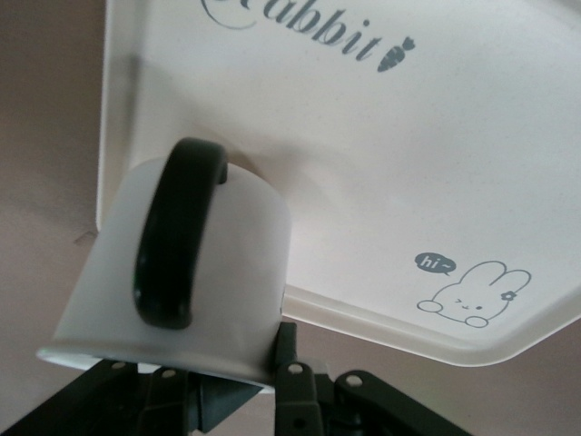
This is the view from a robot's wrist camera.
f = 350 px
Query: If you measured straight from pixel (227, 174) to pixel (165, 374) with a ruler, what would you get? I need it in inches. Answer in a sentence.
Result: The 3D distance between pixel (227, 174) and pixel (165, 374) comes to 2.9 inches.
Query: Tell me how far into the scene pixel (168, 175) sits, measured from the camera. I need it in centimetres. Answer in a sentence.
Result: Measured from the camera, pixel (168, 175) is 11.1 centimetres away.
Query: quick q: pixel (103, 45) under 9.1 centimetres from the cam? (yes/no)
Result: No
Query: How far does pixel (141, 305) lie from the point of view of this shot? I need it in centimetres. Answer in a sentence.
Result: The distance between the lens and pixel (141, 305) is 9.8 centimetres.
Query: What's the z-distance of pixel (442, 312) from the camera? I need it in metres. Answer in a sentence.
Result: Pixel (442, 312) lies at roughly 0.252 metres from the camera.
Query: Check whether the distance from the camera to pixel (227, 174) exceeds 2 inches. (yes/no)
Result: Yes
